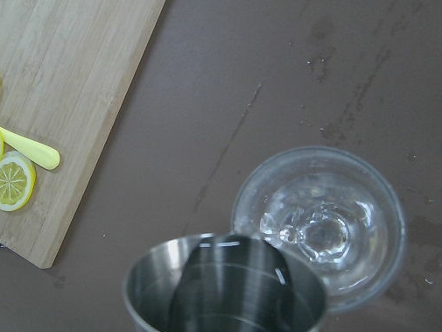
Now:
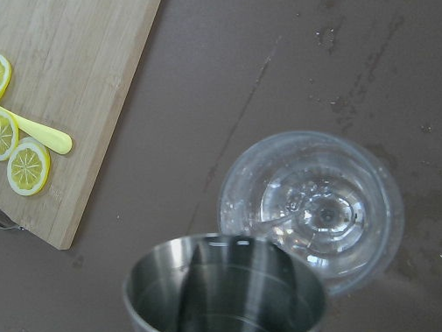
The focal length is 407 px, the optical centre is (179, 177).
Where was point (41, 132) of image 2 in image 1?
[28, 146]
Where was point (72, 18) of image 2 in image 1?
[65, 35]
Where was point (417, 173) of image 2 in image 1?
[403, 198]
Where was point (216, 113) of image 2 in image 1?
[208, 134]
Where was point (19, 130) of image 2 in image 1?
[4, 143]
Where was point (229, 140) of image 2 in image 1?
[221, 161]
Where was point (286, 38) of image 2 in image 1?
[278, 65]
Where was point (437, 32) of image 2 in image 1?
[421, 67]
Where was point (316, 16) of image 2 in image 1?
[307, 46]
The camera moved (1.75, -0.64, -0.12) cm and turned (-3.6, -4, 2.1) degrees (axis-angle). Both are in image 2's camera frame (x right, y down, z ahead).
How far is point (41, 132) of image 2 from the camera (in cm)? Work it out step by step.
Same point in image 1: (28, 146)
Lens distortion: small
With the camera's turn undone = (28, 146) rotated by (3.6, 4, -2.1) degrees = (57, 126)
Disparity in x = 57 - 41 = 16 px
Pixels from centre = 57 - 179 = -122 px
Depth = (focal length · move right - pixels from centre · move ahead) / disparity = (407 · 1.75 - (-122) · (-0.12)) / 16 = (712.25 - 14.64) / 16 = 697.61 / 16 = 43.6 cm
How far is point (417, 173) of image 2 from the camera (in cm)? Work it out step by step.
Same point in image 1: (403, 198)
Lens distortion: small
With the camera's turn undone = (403, 198) rotated by (3.6, 4, -2.1) degrees = (442, 164)
Disparity in x = 442 - 417 = 25 px
Pixels from centre = 442 - 179 = 263 px
Depth = (focal length · move right - pixels from centre · move ahead) / disparity = (407 · 1.75 - 263 · (-0.12)) / 25 = (712.25 - (-31.56)) / 25 = 743.81 / 25 = 29.8 cm
